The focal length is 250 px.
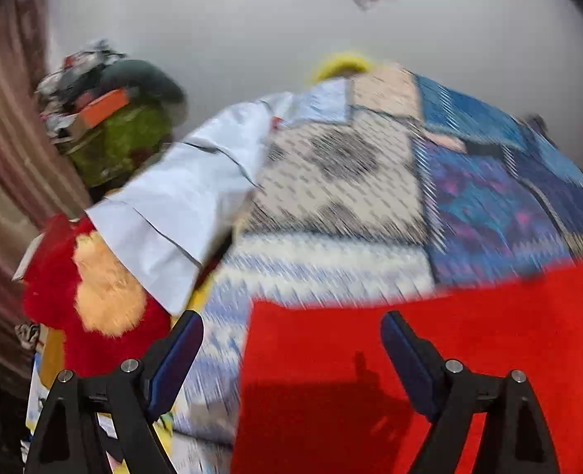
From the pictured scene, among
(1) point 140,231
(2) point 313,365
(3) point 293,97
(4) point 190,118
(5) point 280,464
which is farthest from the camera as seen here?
(4) point 190,118

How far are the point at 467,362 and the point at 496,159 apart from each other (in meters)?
0.38

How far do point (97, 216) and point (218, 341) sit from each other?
0.785 feet

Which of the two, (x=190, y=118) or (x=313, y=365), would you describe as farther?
(x=190, y=118)

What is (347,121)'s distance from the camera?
14.97 inches

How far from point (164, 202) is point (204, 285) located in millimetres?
137

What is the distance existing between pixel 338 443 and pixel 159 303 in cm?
24.7

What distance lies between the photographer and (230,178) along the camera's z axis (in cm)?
37.7

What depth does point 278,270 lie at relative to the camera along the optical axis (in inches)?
10.41

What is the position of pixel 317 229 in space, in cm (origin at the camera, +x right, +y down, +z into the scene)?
(2.9, -0.9, 29.0)

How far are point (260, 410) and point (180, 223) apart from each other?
251 mm

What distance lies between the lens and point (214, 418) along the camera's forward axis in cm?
16.0

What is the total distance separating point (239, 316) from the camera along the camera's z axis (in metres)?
0.23

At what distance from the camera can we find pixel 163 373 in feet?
0.22

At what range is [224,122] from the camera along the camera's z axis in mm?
484

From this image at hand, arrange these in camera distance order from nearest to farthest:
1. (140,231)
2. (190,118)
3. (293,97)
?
1. (140,231)
2. (293,97)
3. (190,118)

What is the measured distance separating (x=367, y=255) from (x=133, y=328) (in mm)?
281

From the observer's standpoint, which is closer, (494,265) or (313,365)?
(313,365)

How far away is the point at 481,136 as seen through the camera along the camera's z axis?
0.36m

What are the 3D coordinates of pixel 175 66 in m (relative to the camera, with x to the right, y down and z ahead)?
(-0.606, -0.904, 1.010)

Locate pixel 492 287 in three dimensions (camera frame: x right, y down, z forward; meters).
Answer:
(0.200, 0.048, 0.191)

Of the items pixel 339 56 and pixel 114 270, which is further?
pixel 339 56

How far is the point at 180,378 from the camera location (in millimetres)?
78
